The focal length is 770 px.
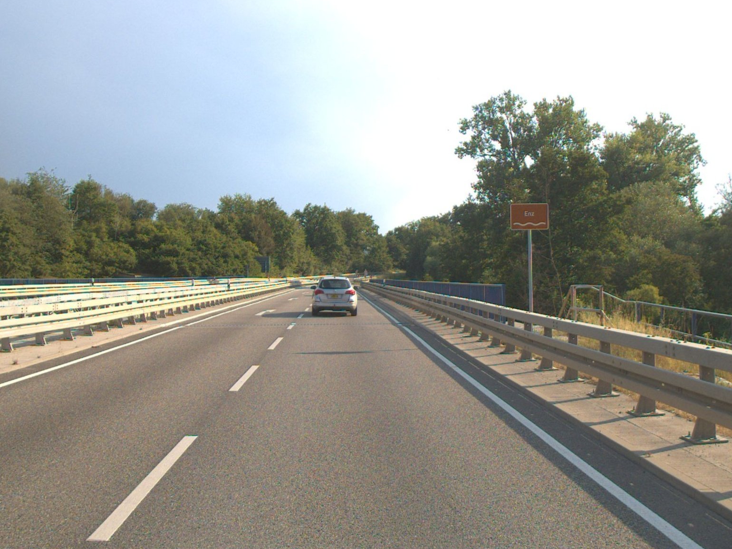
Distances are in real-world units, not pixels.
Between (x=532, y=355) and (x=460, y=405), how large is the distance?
4.80 meters

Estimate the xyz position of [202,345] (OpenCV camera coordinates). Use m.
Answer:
(-3.54, 1.46, 16.58)

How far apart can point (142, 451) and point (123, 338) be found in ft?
39.5

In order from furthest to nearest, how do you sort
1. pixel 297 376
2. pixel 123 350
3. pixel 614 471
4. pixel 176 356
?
pixel 123 350 → pixel 176 356 → pixel 297 376 → pixel 614 471

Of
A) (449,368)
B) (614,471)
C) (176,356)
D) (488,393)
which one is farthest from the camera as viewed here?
(176,356)

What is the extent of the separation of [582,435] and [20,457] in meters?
5.09

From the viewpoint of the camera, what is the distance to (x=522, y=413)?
341 inches

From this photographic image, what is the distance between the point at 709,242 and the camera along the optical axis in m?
76.8

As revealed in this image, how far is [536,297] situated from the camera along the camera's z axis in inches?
2258

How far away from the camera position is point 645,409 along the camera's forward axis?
8.27 meters

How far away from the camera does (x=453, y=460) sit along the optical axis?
6387mm

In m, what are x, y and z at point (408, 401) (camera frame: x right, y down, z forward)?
(0.51, 1.48, 9.38)

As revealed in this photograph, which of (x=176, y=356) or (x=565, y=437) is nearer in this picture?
(x=565, y=437)

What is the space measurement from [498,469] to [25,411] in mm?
5337

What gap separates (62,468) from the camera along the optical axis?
19.3 feet

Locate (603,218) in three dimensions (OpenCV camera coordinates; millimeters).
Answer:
(18755, -4182, 60871)

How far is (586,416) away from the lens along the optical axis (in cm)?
811

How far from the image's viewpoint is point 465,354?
49.7 feet

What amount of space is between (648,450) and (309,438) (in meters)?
3.02

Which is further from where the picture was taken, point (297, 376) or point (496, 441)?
point (297, 376)

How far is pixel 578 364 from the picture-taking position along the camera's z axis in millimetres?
9875

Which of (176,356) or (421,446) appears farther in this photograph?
(176,356)

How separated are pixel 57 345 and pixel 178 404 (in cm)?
746
